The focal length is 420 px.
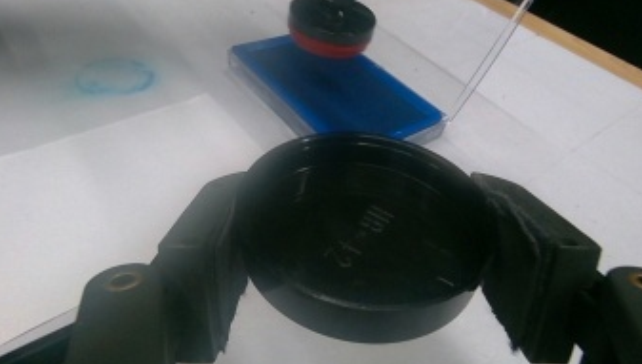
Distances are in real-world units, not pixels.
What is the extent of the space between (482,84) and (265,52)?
17.8 cm

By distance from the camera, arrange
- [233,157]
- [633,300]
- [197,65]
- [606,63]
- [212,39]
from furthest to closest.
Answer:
[606,63], [212,39], [197,65], [233,157], [633,300]

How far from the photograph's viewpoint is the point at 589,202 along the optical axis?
0.836 ft

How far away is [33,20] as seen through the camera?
315 millimetres

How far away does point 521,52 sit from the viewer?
391 millimetres

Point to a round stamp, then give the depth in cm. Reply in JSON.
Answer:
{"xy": [332, 23], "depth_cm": 23.2}

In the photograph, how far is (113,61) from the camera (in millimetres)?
292

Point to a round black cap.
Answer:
(361,237)

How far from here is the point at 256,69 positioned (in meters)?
0.282

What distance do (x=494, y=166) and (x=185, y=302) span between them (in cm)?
24.0

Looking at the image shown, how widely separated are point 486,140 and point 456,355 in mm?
162

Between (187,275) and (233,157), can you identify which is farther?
(233,157)

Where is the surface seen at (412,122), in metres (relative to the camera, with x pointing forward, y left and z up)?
(0.263, -0.058, 0.037)

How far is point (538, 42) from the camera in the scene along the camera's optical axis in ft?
1.355

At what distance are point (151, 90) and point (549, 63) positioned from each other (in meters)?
0.346

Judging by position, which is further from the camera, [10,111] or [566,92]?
[566,92]

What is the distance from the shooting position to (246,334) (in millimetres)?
169

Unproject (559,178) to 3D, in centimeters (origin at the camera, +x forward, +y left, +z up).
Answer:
(26.8, -15.6, 0.2)

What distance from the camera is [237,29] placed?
1.140 ft
